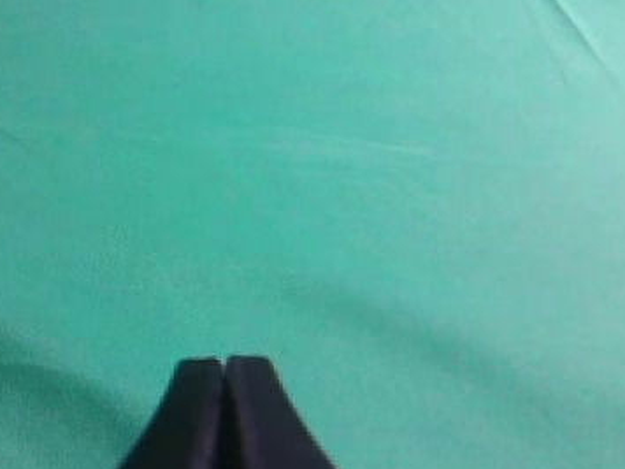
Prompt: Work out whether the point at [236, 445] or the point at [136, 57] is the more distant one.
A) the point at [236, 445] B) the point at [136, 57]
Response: B

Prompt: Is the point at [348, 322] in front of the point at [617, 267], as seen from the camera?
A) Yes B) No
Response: A

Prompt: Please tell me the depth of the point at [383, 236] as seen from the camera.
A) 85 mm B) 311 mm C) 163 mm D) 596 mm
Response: B

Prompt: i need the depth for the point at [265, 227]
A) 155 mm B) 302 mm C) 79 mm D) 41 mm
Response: B

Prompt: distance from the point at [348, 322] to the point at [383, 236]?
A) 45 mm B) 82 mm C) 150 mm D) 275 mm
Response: A

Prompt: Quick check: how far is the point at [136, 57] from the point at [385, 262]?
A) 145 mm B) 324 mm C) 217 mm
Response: A

